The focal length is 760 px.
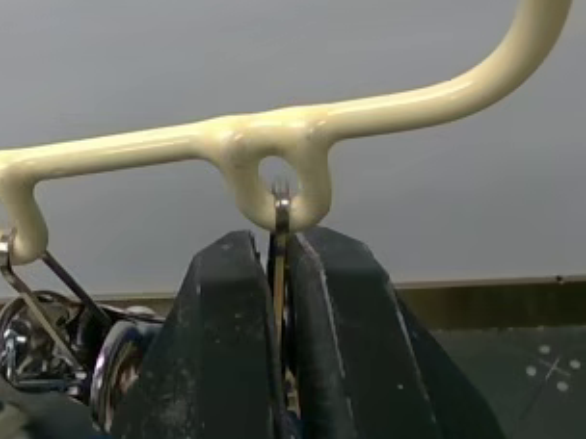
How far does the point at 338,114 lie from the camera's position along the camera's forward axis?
100mm

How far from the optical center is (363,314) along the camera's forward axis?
7.8 cm

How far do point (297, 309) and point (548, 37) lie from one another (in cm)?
4.2

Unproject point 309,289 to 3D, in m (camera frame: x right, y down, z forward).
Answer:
(0.002, 0.008, 0.084)

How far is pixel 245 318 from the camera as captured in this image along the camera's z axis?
7.5 cm

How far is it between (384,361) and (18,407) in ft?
0.24

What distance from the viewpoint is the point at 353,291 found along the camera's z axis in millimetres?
81

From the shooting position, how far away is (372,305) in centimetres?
7.9

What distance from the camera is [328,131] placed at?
100 mm

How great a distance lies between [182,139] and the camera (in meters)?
0.10

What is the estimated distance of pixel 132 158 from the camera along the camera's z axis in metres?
0.11

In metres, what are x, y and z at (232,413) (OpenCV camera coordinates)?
(-0.005, 0.016, 0.064)

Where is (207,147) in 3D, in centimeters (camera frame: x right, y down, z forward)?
(-1.2, -1.0, 10.2)

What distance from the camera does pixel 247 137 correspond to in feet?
0.33
